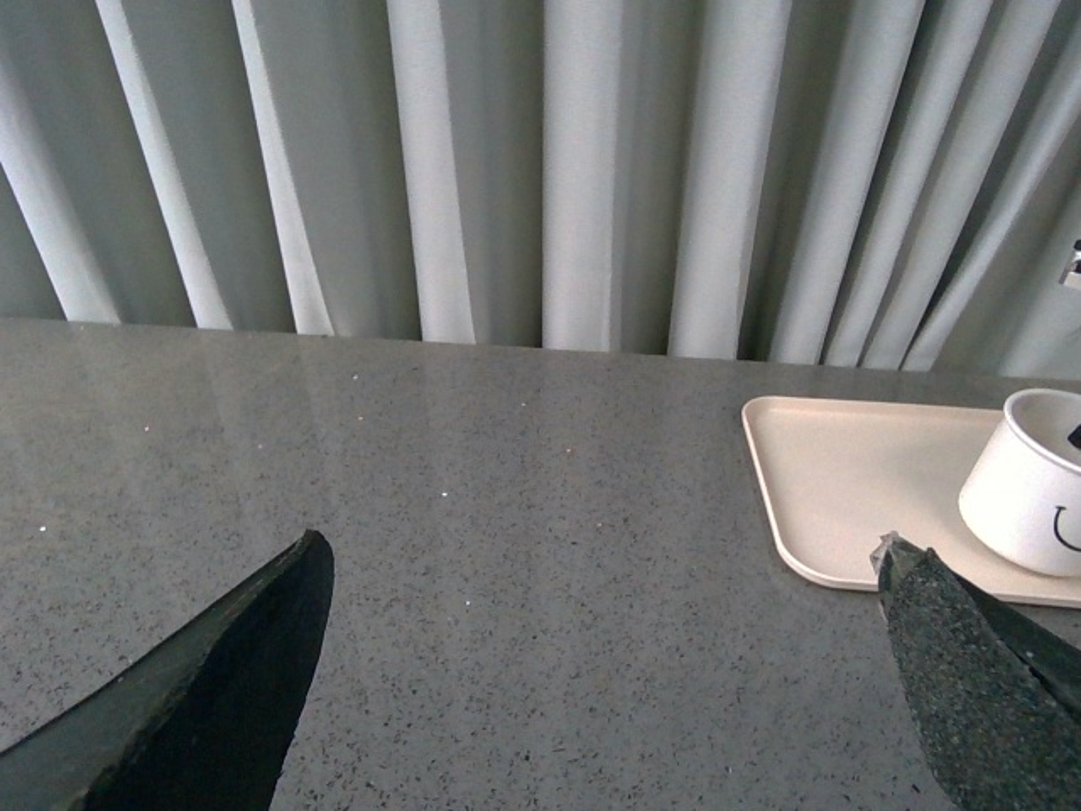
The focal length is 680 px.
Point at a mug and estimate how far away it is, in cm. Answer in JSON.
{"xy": [1019, 502], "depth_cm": 40.3}
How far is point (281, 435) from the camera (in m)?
0.558
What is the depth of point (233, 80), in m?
0.599
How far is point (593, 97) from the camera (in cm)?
54.5
